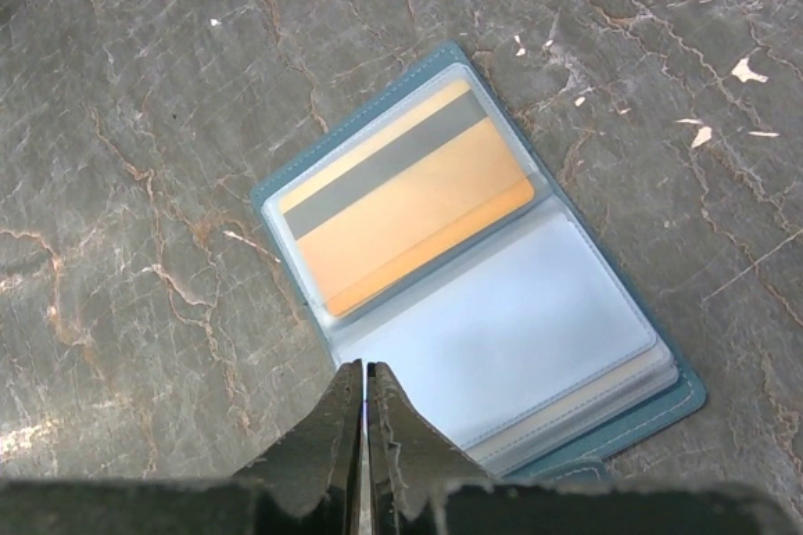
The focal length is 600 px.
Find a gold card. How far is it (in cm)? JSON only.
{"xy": [427, 180], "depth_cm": 21.7}
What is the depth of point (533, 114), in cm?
21.9
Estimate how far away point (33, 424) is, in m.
0.283
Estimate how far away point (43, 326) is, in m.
0.293
